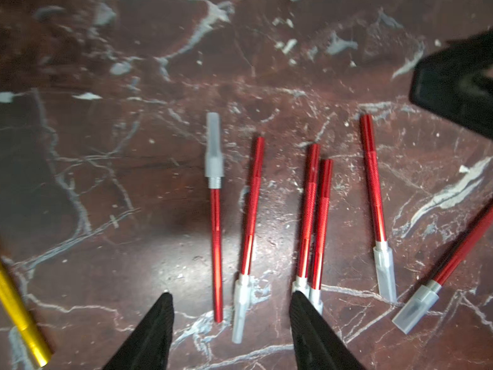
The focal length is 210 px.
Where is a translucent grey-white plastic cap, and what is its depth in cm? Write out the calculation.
Location: (425, 297)
Edge pixels: (398, 327), (437, 283)
Apparent size = √((437 - 398)² + (327 - 283)²) = 59 px
Physical size ≈ 4.8 cm
Distance = focal length · physical size / apparent size = 210 · 4.8 / 59 = 17.1 cm
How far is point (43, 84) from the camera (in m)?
0.13
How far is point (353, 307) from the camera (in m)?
0.18
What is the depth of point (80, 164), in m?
0.14
